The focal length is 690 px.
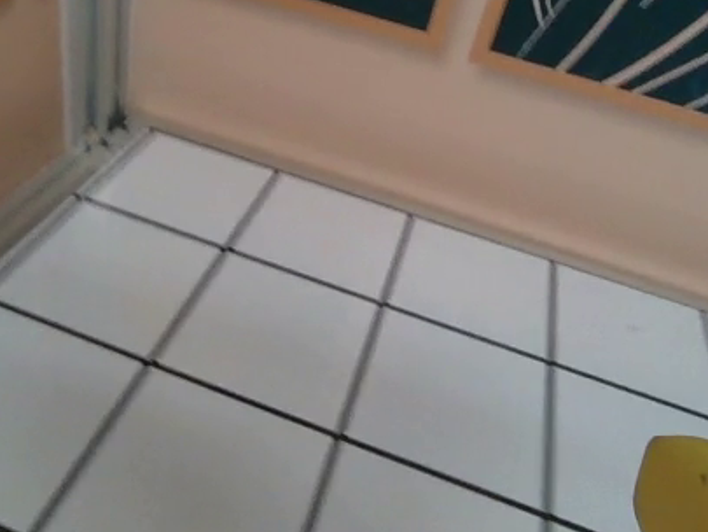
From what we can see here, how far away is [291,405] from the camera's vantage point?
1.123 ft

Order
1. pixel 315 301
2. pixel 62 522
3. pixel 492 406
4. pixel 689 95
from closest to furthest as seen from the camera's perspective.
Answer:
pixel 62 522, pixel 492 406, pixel 315 301, pixel 689 95

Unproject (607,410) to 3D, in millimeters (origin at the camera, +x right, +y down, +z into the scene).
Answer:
(135, 77, 390)

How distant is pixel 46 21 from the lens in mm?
441

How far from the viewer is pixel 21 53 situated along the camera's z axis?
424mm

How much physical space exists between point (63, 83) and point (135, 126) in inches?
2.45

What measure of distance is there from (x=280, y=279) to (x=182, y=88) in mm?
202

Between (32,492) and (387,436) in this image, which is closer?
(32,492)

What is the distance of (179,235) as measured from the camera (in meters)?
0.420

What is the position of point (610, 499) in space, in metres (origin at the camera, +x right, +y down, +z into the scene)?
(0.120, 0.109, 0.346)

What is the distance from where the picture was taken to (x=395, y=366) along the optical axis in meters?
0.378

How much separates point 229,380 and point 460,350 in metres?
0.133

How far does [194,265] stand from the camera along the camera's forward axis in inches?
15.81

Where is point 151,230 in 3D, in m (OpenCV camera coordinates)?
(-0.126, -0.022, 0.418)

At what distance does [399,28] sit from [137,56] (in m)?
0.205

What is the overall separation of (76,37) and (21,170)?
101 mm

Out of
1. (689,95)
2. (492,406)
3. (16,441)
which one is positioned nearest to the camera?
(16,441)

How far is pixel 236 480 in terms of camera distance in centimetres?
30.5

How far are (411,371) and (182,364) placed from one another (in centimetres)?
12.1

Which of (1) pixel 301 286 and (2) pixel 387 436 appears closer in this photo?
(2) pixel 387 436

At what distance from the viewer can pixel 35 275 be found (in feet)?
1.203

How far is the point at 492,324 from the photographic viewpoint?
422 mm

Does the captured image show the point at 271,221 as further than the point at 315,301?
Yes
